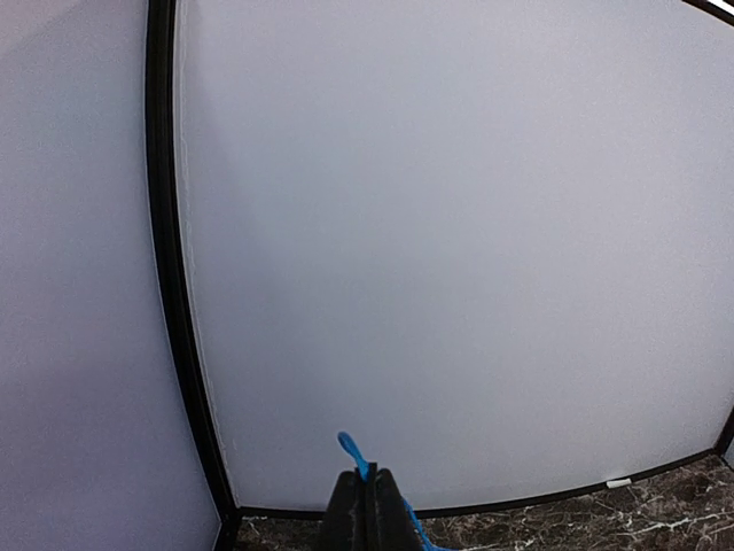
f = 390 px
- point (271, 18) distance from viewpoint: 17 inches
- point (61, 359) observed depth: 11 inches
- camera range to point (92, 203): 13 inches
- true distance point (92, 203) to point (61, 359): 6 inches
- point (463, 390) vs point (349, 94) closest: point (349, 94)
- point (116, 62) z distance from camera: 13 inches
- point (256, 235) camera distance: 20 inches
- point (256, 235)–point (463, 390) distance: 15 inches
